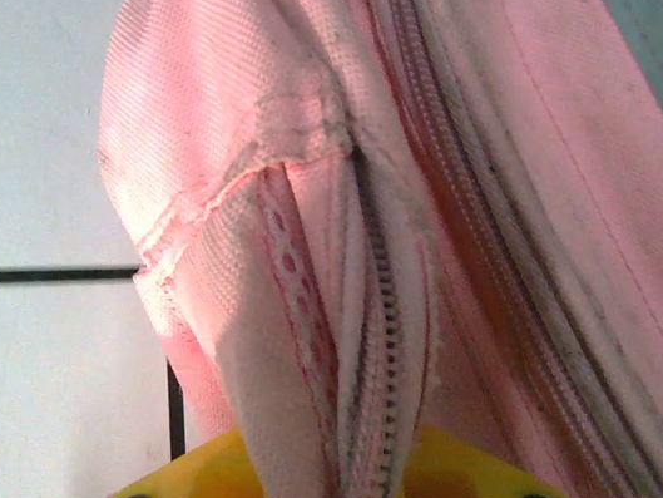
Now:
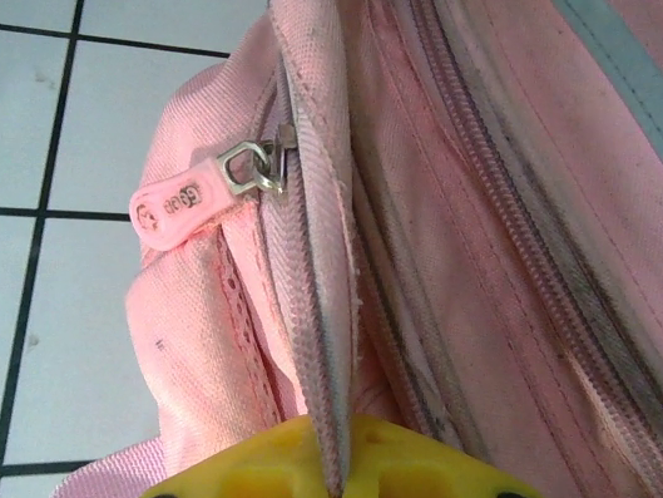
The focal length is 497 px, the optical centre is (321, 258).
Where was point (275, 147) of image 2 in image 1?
moved
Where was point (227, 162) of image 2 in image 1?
moved
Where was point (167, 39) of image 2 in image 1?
out of view
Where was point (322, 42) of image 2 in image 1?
moved
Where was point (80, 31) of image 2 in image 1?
out of view
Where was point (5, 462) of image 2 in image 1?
out of view
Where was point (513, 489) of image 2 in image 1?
on the gripper
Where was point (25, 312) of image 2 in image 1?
out of view
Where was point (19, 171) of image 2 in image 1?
out of view
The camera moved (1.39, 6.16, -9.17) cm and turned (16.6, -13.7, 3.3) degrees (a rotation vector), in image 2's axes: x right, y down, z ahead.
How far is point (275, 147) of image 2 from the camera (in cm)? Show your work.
Same point in image 1: it moved, so can't triangulate
Estimated depth ≈ 8.6 cm
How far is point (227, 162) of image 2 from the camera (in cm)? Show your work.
Same point in image 1: it moved, so can't triangulate
Estimated depth ≈ 9.1 cm
